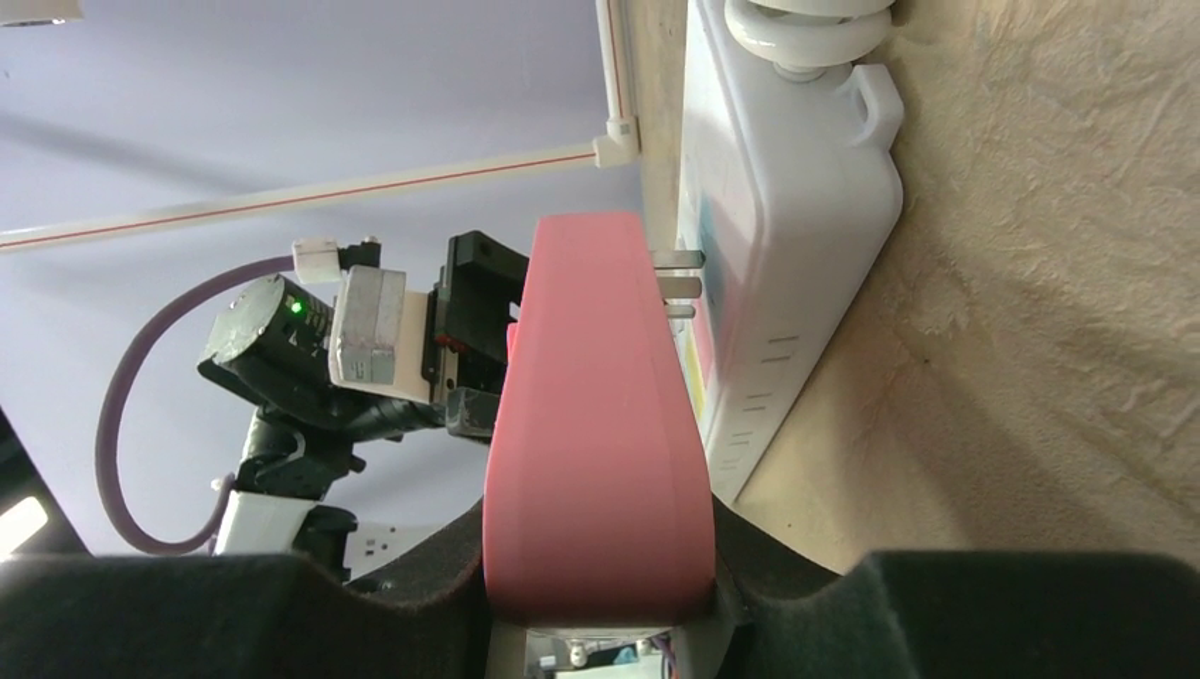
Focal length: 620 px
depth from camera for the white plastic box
roughly 4.7 in
